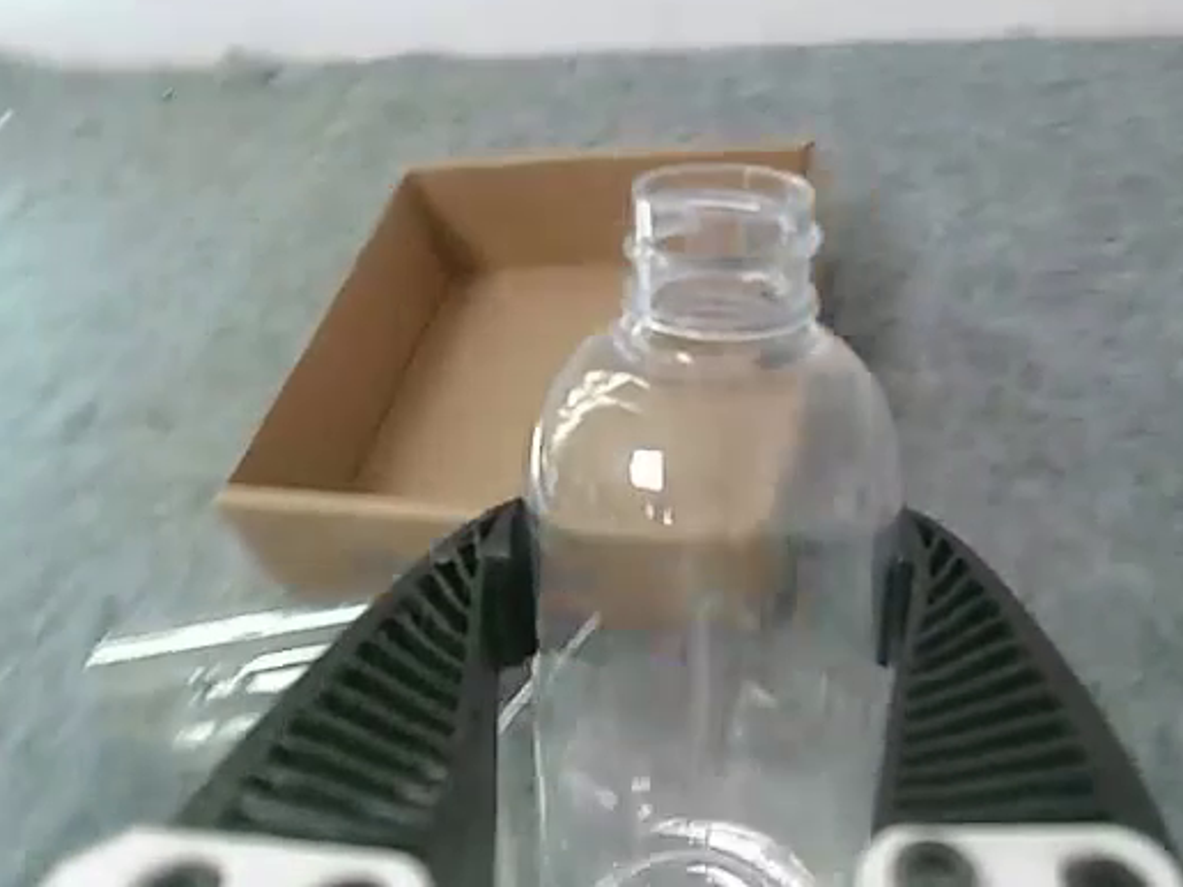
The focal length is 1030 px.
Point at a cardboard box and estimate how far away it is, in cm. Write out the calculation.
Position in the image: (393, 437)
Edges: (259, 557), (626, 152)
Apparent span = √((626 − 259)² + (557 − 152)²) = 547 px
True span ≈ 17.9 cm
Distance = focal length × true span ÷ apparent span = 1030 × 17.9 ÷ 547 = 33.7 cm
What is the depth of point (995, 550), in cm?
28.8
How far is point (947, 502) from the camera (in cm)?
30.0
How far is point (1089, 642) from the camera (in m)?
0.267
